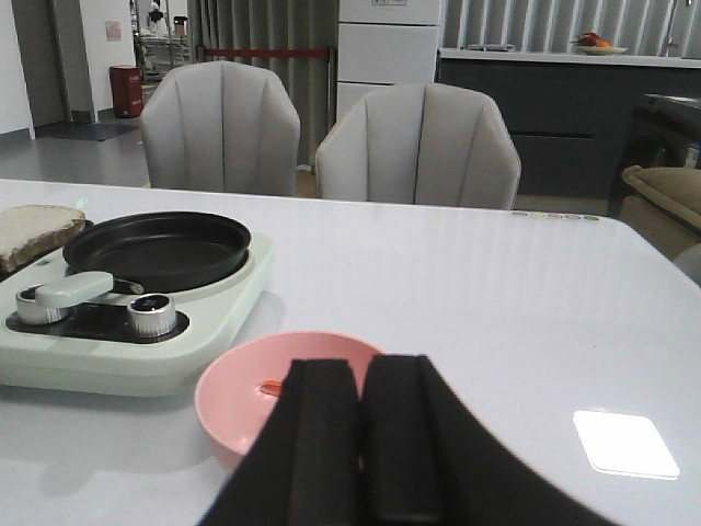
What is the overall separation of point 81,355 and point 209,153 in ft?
4.832

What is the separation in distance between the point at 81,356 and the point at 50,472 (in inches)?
2.87

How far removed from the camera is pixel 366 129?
1.312 m

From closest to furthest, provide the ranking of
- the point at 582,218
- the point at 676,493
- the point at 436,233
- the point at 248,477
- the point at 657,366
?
the point at 248,477 < the point at 676,493 < the point at 657,366 < the point at 436,233 < the point at 582,218

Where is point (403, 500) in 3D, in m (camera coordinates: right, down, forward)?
(0.008, 0.034, 0.074)

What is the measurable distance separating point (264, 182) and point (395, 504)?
173.9 centimetres

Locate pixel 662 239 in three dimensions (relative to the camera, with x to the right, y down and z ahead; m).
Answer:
(0.792, -0.028, 1.371)

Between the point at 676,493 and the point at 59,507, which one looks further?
the point at 676,493

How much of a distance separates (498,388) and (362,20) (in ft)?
9.601

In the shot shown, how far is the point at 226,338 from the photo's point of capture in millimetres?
410

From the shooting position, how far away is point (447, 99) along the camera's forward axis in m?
1.304

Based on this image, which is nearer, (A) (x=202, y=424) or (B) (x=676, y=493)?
(A) (x=202, y=424)

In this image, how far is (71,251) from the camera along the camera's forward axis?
485mm

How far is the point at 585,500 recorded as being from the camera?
1.113ft

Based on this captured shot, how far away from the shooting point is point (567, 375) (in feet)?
1.523

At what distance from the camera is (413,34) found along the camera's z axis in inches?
117.40

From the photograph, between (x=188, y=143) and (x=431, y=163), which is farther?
(x=188, y=143)

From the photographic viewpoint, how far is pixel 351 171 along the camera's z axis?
1297 mm

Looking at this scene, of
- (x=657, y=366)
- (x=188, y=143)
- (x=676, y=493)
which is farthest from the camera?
(x=188, y=143)

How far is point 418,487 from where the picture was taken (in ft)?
0.249

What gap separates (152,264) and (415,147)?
3.068ft

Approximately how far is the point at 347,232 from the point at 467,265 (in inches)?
7.23

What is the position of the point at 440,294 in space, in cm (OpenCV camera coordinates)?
(10.4, 4.9, 59.9)
